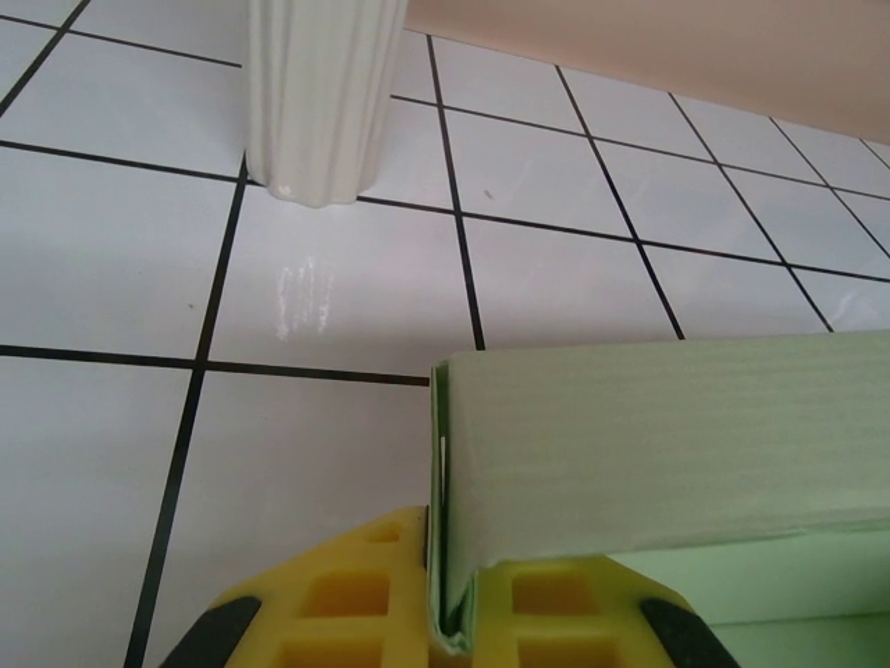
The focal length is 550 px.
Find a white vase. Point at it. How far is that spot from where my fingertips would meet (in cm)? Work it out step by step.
Where the fingertips would meet: at (450, 537), depth ≈ 9.4 cm
White vase: at (320, 54), depth ≈ 19.0 cm
Ahead = object depth − fingertip depth = 19.0 − 9.4 = 9.6 cm
Right of the fingertips ≈ -4.4 cm
Down from the fingertips ≈ -13.2 cm
Total distance = √(ahead² + right² + down²) = √(9.6² + (-4.4)² + (-13.2)²) = 16.9 cm
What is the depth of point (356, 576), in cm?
7.1
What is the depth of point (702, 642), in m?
0.055
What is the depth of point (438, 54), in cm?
37.2
